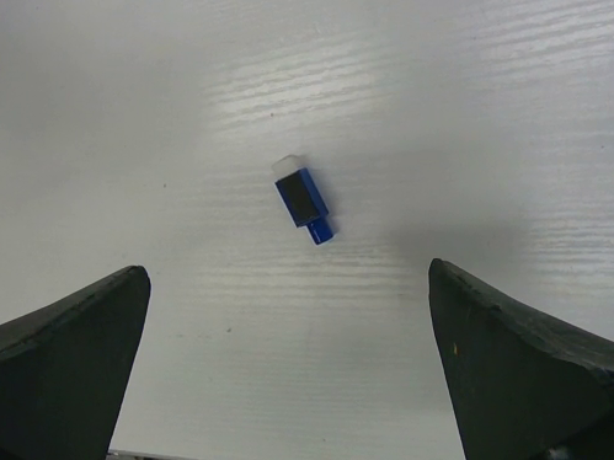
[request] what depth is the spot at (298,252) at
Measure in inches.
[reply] approx. 8.9 in
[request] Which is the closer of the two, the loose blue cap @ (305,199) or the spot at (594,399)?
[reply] the spot at (594,399)
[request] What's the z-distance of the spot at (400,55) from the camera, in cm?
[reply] approx. 19.2 cm
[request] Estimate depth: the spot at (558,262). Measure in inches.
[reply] approx. 7.5 in
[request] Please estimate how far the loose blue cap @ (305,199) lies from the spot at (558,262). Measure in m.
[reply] approx. 0.104 m
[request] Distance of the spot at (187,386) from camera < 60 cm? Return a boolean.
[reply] true
